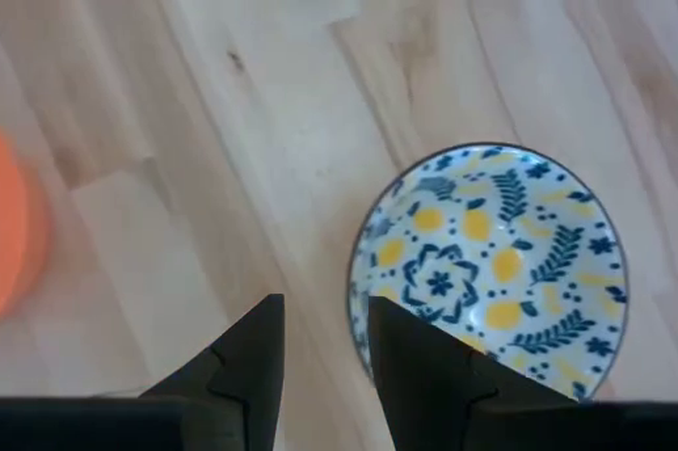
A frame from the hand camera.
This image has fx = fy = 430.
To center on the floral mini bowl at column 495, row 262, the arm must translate right.
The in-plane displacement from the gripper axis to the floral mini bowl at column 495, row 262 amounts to 9 centimetres to the right and 3 centimetres down.
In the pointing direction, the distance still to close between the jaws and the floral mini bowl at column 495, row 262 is 10 centimetres.
